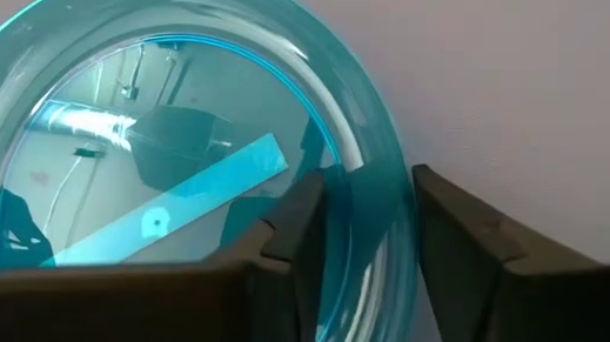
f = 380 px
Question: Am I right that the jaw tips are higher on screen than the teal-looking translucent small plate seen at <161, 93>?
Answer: No

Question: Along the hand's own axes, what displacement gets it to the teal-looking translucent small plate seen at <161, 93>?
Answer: 6.7 centimetres to the left, 2.3 centimetres up and 2.5 centimetres forward

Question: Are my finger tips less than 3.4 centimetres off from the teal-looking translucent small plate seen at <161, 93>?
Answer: No

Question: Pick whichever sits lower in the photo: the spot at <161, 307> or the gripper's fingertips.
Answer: The spot at <161, 307>

